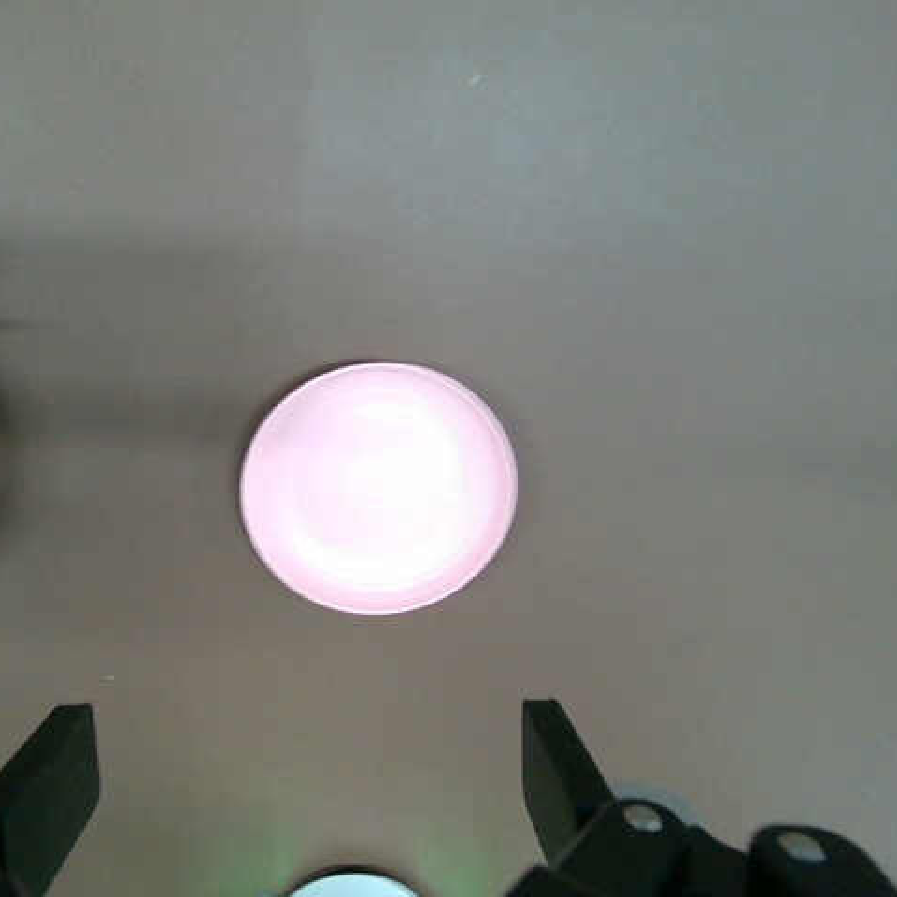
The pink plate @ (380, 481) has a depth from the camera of 537 mm.
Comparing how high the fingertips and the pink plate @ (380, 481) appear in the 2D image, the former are lower.
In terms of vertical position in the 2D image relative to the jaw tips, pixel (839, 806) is further down.
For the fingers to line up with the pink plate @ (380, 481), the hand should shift 31 mm to the right.
